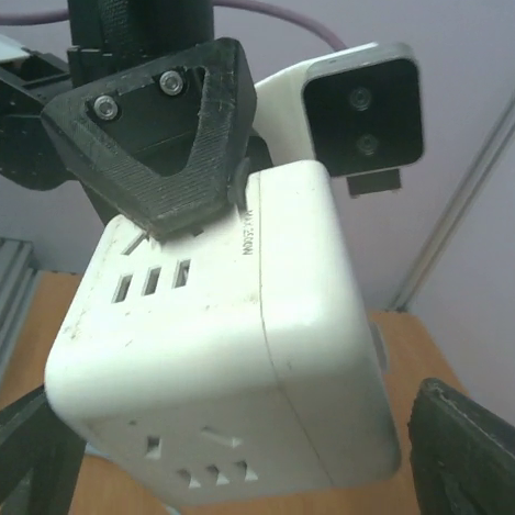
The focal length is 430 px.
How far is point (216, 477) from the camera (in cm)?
8.9
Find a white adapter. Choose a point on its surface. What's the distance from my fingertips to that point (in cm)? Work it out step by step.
Where the fingertips would meet: at (248, 401), depth ≈ 9.5 cm
White adapter: at (213, 361), depth ≈ 6.9 cm
Ahead = object depth - fingertip depth = 6.9 - 9.5 = -2.6 cm
Right of the fingertips ≈ -0.6 cm
Down from the fingertips ≈ -1.6 cm
Total distance = sqrt(ahead^2 + right^2 + down^2) = sqrt((-2.6)^2 + (-0.6)^2 + (-1.6)^2) = 3.1 cm
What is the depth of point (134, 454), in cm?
8.2
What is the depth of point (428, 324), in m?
0.841
